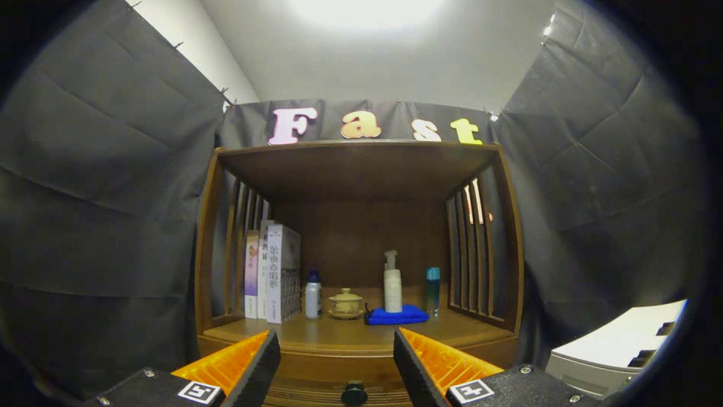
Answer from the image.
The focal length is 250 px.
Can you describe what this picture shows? A gripper with two orange-and-black fingers faces a brown wooden cabinet holding boxes, bottles, a lidded pot and a blue cloth-like item, with colourful letters spelling "Fast" above it and dark sheeting on both sides.
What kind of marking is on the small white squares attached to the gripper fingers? They carry black-and-white square patterns that look like fiducial markers.
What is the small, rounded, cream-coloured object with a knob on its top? It is a small lidded pot.
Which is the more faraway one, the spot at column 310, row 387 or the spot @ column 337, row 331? The spot @ column 337, row 331 lies farther out.
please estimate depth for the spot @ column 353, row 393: I'd estimate 0.230 meters.
